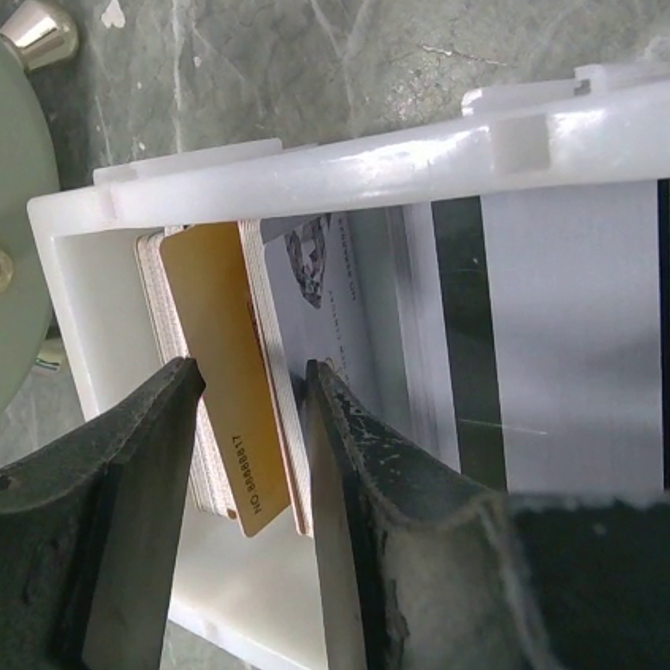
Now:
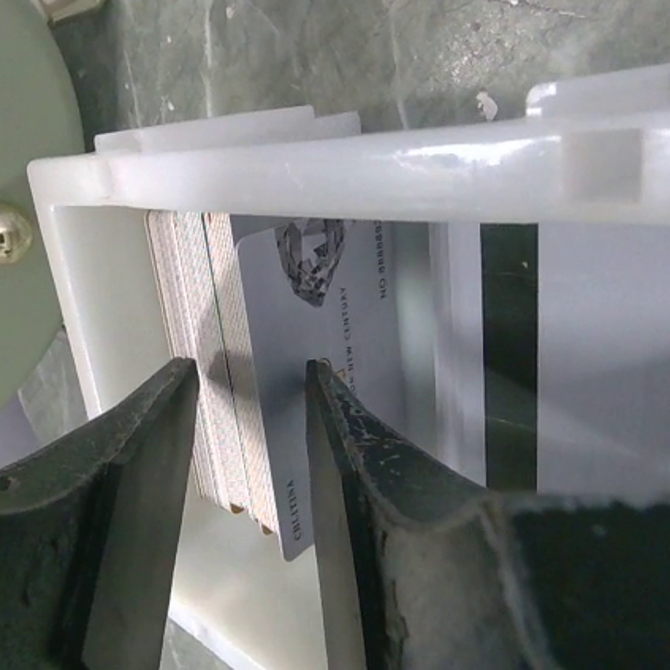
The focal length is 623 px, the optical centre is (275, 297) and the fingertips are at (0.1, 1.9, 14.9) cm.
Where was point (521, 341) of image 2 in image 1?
[479, 329]
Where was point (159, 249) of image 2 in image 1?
[148, 269]
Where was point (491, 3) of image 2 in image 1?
[430, 54]
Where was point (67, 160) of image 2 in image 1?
[68, 194]
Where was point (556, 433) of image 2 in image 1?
[518, 419]
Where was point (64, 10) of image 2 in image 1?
[39, 59]
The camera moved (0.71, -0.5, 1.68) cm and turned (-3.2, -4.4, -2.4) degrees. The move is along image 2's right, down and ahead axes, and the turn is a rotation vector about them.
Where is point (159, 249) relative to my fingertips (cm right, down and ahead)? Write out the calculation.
In image 1: (148, 269)
Lens distortion: small
With the camera's turn undone = (148, 269) rotated by (3.2, 4.4, 2.4) degrees = (199, 230)
Disparity in x = 199 - 159 = 40 px
Pixels from centre = 199 - 275 = -76 px
Depth = (focal length · move right - pixels from centre · move ahead) / disparity = (623 · 0.71 - (-76) · 1.68) / 40 = (442.33 - (-127.68)) / 40 = 570.01 / 40 = 14.3 cm
Right of the camera = (x - centre x) · depth / focal length = (159 - 275) · 14.3 / 623 = -2.7 cm
Down from the camera = (y - centre y) · depth / focal length = (249 - 297) · 14.3 / 623 = -1.1 cm
Offset = (right, down, depth) - fingertips = (-2.7, -1.1, 14.3) - (0.1, 1.9, 14.9) = (-2.8, -3.0, -0.6) cm
Between the fingers? no
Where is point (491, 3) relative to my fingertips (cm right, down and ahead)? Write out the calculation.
In image 1: (430, 54)
Lens distortion: small
With the camera's turn undone = (430, 54) rotated by (3.2, 4.4, 2.4) degrees = (498, 15)
Disparity in y = 15 - 3 = 12 px
Pixels from centre = 15 - 297 = -282 px
Depth = (focal length · move down - pixels from centre · move ahead) / disparity = (623 · (-0.5) - (-282) · 1.68) / 12 = (-311.5 - (-473.76)) / 12 = 162.26 / 12 = 13.5 cm
Right of the camera = (x - centre x) · depth / focal length = (491 - 275) · 13.5 / 623 = 4.7 cm
Down from the camera = (y - centre y) · depth / focal length = (3 - 297) · 13.5 / 623 = -6.4 cm
Offset = (right, down, depth) - fingertips = (4.7, -6.4, 13.5) - (0.1, 1.9, 14.9) = (4.6, -8.3, -1.4) cm
Between the fingers? no
